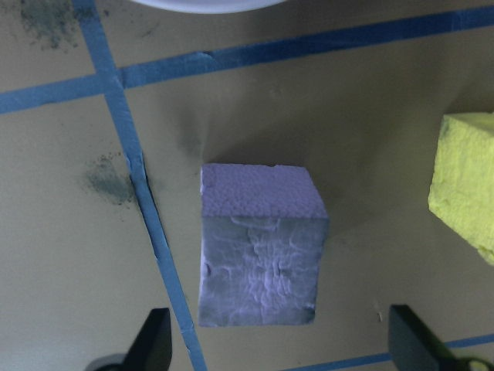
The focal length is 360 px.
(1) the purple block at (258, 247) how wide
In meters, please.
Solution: 0.053
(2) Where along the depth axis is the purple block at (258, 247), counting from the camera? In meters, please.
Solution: 0.157
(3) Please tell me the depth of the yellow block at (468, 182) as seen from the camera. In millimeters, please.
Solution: 182
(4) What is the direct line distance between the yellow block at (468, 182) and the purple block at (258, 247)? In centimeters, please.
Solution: 11.4
